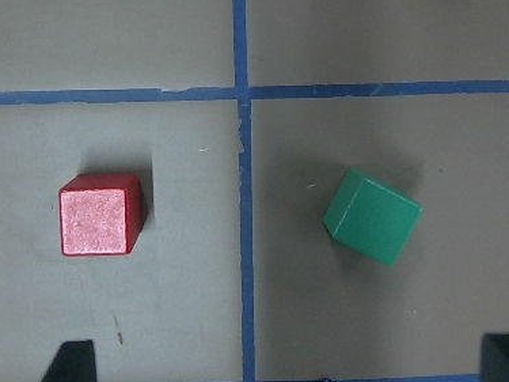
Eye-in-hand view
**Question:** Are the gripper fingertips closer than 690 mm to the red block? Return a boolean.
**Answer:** true

